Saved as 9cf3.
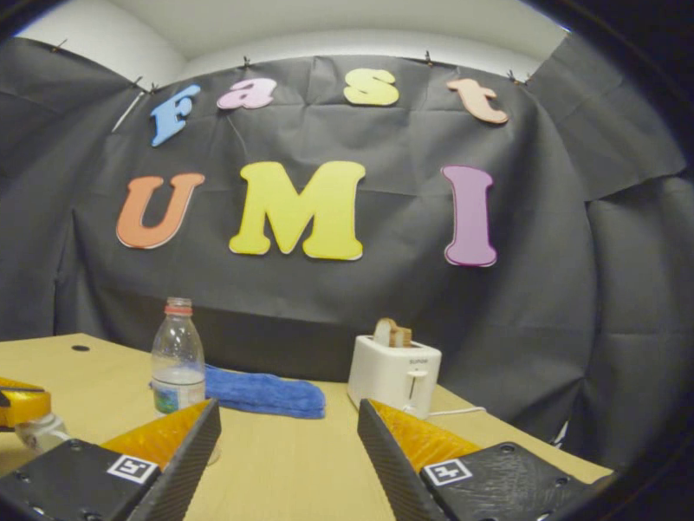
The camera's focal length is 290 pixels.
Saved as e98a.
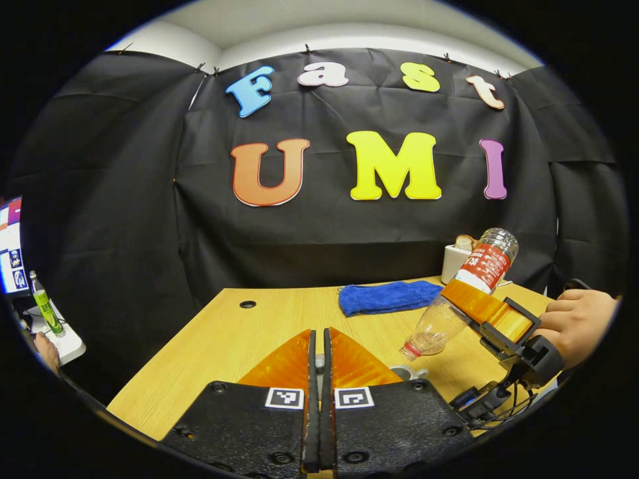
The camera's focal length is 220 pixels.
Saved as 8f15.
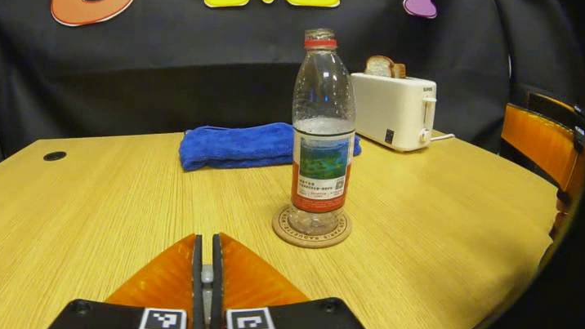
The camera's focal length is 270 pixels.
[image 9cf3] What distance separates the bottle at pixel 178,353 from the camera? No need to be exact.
24 cm from the camera.
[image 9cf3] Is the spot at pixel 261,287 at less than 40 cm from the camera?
No
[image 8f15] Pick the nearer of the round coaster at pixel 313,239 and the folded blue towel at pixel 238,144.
It looks like the round coaster is nearer.
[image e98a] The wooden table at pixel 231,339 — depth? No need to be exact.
About 40 cm.
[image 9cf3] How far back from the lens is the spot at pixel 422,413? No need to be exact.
It's roughly 42 cm from the lens.
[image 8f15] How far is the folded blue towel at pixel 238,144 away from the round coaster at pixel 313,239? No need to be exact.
About 25 cm apart.
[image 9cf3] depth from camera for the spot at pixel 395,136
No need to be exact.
I'd say 79 cm.
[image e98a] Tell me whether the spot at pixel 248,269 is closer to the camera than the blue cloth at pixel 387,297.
No
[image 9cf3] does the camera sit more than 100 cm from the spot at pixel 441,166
No
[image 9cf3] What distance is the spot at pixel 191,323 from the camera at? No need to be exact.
Roughly 27 cm from the viewpoint.
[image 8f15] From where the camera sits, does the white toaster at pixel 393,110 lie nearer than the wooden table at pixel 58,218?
No
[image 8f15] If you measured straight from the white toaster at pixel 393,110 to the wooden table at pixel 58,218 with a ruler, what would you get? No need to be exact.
Roughly 57 cm.
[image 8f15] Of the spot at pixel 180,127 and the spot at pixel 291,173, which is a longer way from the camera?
The spot at pixel 180,127, I'd say.
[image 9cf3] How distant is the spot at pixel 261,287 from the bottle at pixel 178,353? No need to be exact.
About 48 cm.
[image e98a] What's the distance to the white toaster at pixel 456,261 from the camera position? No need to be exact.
The white toaster at pixel 456,261 sits about 59 cm away.
